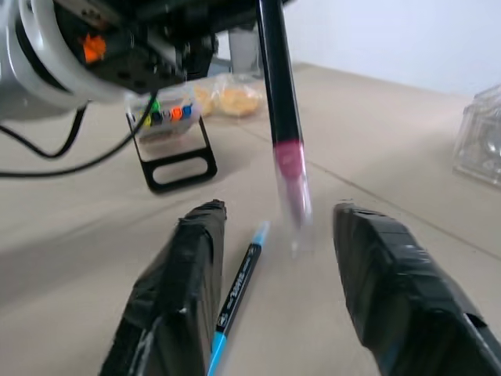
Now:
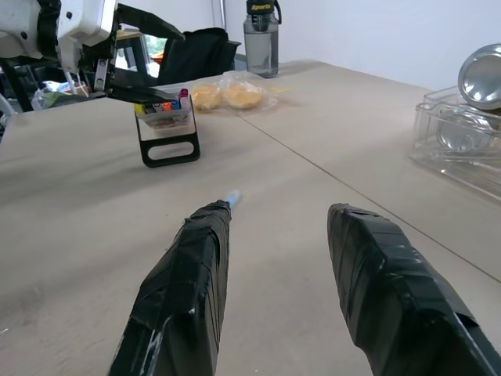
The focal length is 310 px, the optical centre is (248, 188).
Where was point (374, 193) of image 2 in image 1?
[429, 213]
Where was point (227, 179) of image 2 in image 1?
[248, 205]
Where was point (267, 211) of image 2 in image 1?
[312, 245]
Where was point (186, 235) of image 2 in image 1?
on the gripper
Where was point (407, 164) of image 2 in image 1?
[449, 175]
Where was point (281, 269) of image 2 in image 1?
hidden
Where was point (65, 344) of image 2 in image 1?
out of view
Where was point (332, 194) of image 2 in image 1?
hidden
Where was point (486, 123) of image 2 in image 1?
out of view
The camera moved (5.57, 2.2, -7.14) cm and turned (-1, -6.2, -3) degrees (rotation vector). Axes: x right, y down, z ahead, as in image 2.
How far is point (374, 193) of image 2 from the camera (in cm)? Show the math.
Same point in image 1: (429, 213)
Lens distortion: small
With the camera's turn undone = (429, 213) rotated by (1, 6.2, 3) degrees = (475, 220)
Shift in x = 475 − 374 = 101 px
Pixels from centre = 475 − 248 = 227 px
Depth = (focal length × move right − pixels from centre × move ahead) ÷ shift = (310 × 5.57 − 227 × (-7.14)) ÷ 101 = (1726.7 − (-1620.78)) ÷ 101 = 3347.48 ÷ 101 = 33.1 cm
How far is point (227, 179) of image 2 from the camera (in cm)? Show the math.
Same point in image 1: (248, 205)
Lens distortion: small
With the camera's turn undone = (248, 205) rotated by (1, 6.2, 3) degrees = (281, 201)
Shift in x = 281 − 227 = 54 px
Pixels from centre = 281 − 248 = 33 px
Depth = (focal length × move right − pixels from centre × move ahead) ÷ shift = (310 × 5.57 − 33 × (-7.14)) ÷ 54 = (1726.7 − (-235.62)) ÷ 54 = 1962.32 ÷ 54 = 36.3 cm
